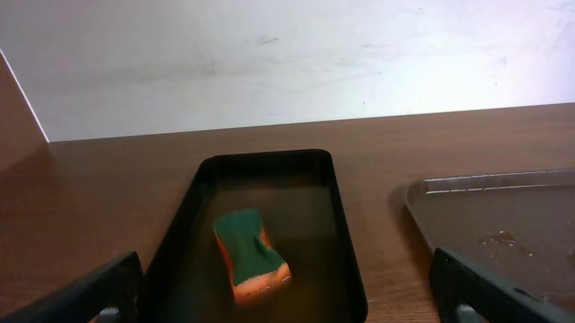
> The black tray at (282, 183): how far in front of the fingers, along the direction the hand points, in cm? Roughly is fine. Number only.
30
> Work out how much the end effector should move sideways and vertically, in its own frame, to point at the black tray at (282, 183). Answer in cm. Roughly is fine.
left 1, down 14
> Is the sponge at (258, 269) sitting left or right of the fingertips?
left
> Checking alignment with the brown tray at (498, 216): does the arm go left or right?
right
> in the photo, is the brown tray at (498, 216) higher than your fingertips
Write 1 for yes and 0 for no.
1
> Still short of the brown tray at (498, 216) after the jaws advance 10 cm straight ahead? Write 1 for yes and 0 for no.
1
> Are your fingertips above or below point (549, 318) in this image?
above
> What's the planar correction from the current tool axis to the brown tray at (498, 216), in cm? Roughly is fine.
right 24, down 13
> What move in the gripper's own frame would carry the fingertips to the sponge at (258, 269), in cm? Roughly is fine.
left 3, down 14, forward 13
